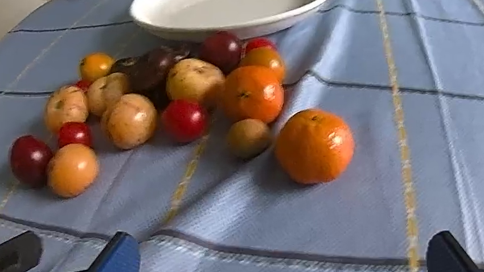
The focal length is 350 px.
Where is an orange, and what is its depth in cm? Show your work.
Pixel: (314, 147)
Endpoints: (293, 179), (335, 115)
Size in the image = √((335 − 293)² + (179 − 115)²) = 77 px
Physical size ≈ 4.7 cm
Distance from the camera = focal length × physical size ÷ size in the image = 350 × 4.7 ÷ 77 = 21.4 cm
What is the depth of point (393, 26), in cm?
38.8
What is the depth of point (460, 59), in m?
0.330
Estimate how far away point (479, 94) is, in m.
0.285
